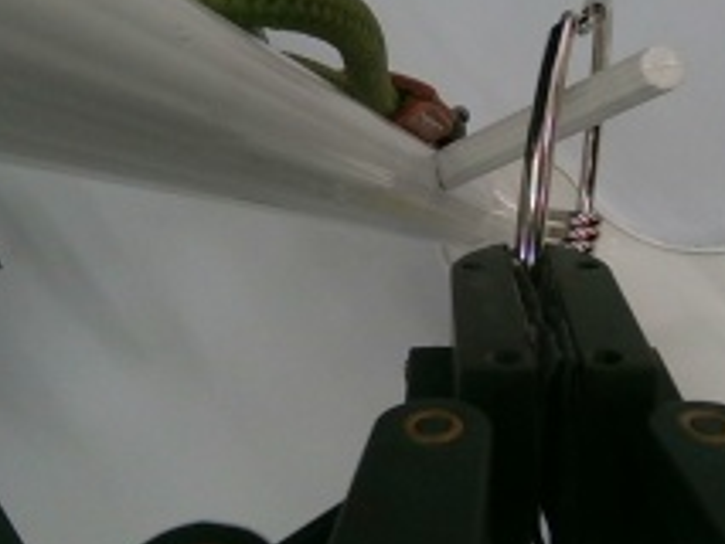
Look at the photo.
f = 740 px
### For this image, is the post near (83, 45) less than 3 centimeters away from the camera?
No.

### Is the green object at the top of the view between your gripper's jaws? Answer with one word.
No

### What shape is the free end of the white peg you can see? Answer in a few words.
round and flat

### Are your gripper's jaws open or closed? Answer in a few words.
closed, or nearly so

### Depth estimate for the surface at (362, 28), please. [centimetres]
10.4 centimeters.

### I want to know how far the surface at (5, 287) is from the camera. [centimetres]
36.9 centimeters.

